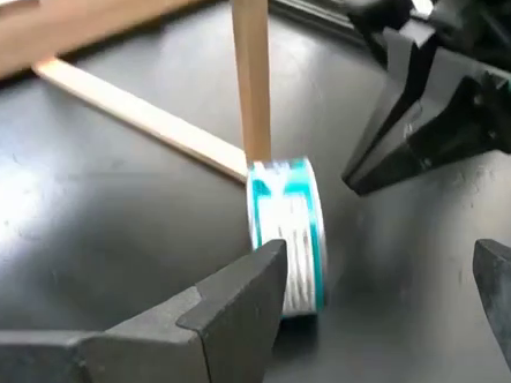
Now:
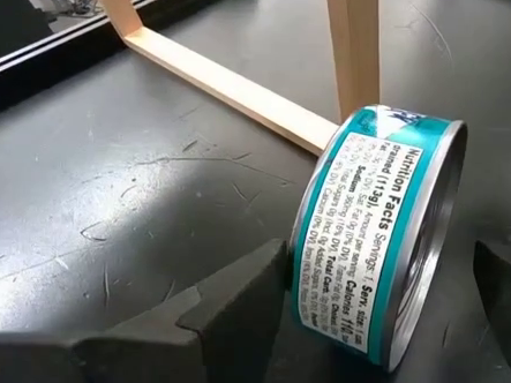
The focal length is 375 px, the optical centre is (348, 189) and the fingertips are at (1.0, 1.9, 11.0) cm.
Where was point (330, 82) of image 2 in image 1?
[233, 114]
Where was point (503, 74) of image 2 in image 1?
[360, 118]
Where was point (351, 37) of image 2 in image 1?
[252, 95]
